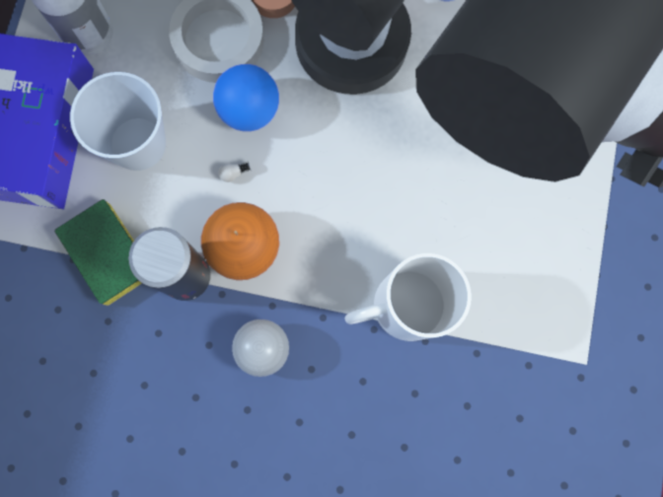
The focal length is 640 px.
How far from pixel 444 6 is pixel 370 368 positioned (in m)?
0.42

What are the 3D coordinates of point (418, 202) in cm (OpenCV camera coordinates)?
(9.5, -5.0, 70.1)

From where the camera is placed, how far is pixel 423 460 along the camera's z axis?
2.151 feet

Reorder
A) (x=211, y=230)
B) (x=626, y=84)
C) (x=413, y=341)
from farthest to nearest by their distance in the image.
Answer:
1. (x=413, y=341)
2. (x=211, y=230)
3. (x=626, y=84)

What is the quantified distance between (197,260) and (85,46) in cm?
29.5

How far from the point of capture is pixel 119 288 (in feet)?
2.12

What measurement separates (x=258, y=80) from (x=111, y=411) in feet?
1.22

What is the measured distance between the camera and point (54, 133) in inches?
24.99

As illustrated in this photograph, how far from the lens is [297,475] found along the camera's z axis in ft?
2.12

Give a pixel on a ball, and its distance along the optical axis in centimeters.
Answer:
[246, 98], 64.2 centimeters

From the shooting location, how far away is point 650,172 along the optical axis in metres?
0.45

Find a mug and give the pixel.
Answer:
(419, 299)

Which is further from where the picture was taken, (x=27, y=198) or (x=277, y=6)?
(x=277, y=6)

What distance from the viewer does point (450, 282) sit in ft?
2.06

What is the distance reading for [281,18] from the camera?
0.73 meters

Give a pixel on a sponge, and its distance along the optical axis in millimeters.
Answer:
(100, 250), 652 millimeters

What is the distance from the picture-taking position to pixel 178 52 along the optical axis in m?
0.69

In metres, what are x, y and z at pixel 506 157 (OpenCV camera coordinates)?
(0.095, -0.049, 0.352)

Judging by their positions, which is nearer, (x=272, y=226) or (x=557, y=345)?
(x=272, y=226)

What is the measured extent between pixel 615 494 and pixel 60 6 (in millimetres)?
735
